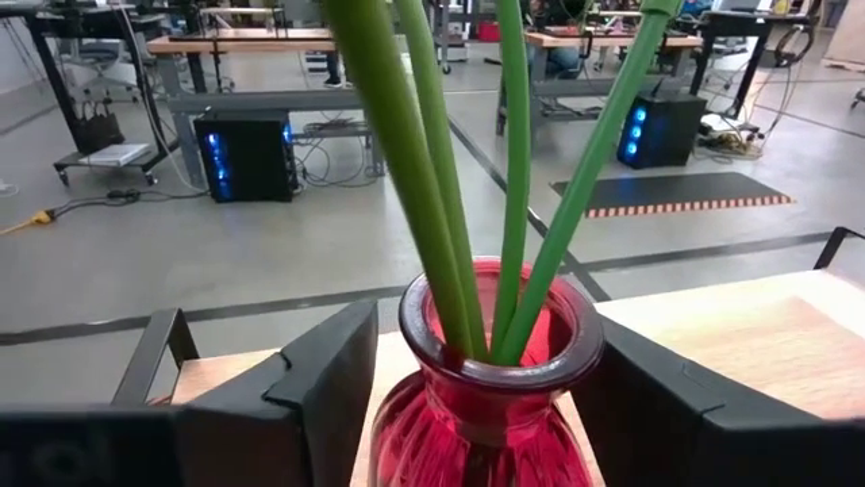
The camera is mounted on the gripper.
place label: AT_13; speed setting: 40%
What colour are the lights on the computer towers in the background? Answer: Blue
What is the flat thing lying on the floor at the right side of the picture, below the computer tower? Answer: A dark floor mat
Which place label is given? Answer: AT_13
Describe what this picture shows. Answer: A gripper's two dark fingers are around a red glass vase holding green stems, with a wooden surface below and a workshop with desks and computers behind.
